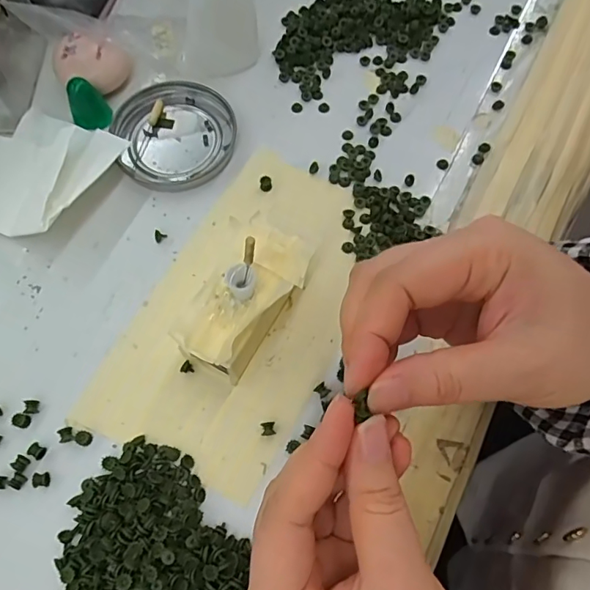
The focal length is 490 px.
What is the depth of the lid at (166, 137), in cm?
31.7
